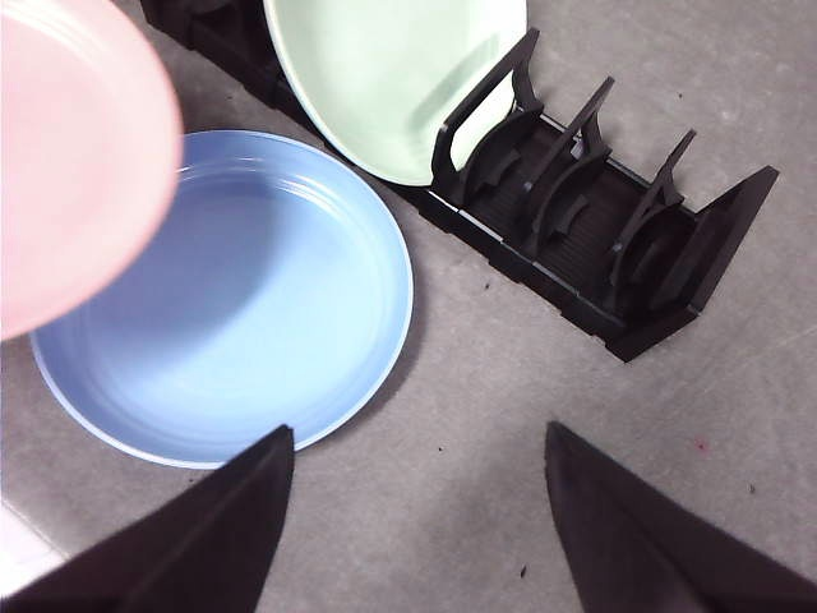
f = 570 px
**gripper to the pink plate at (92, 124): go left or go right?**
Left, as far as I can tell.

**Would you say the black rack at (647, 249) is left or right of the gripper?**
I'm going with right.

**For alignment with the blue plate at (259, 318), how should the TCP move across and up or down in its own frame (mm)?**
To line the gripper up with the blue plate at (259, 318) in its own frame, it should move 91 millimeters to the left and 54 millimeters down.

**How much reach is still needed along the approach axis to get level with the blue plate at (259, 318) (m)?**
About 0.200 meters along the axis.

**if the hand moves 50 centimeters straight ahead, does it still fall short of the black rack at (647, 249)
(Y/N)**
N.

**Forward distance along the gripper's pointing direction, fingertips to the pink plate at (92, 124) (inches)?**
7.7 inches or so.

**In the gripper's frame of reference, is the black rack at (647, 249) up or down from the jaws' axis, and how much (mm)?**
The gripper's vertical error to the black rack at (647, 249), expressed in its own frame, is 31 millimeters down.

